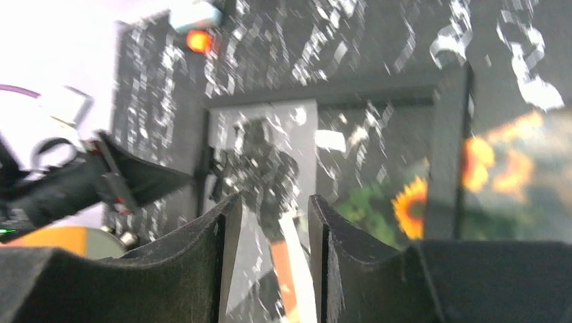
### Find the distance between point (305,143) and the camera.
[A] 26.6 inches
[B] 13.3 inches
[B]

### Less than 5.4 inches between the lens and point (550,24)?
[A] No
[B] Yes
[A]

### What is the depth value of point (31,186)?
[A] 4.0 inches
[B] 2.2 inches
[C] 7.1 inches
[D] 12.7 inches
[D]

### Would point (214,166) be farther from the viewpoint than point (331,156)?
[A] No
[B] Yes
[B]

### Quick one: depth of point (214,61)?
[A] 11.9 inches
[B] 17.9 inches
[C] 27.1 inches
[B]

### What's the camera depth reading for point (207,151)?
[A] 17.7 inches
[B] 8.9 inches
[A]

